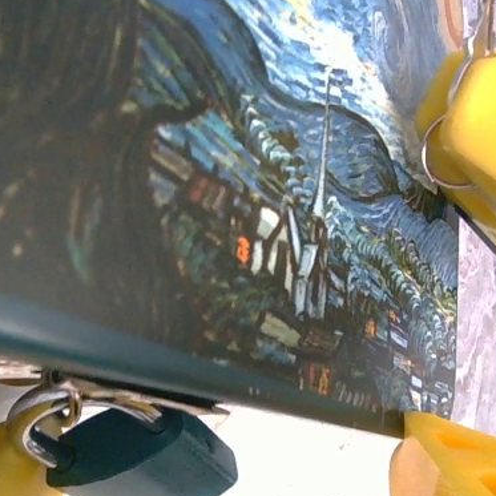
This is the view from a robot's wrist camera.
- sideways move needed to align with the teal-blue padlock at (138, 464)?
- 1.2 centimeters to the left to line up with the teal-blue padlock at (138, 464).
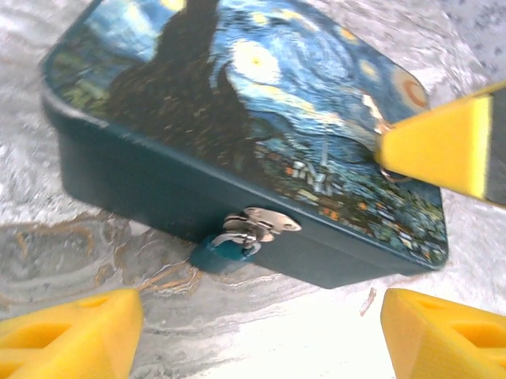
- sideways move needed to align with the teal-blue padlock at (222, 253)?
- 1.7 centimeters to the left to line up with the teal-blue padlock at (222, 253).
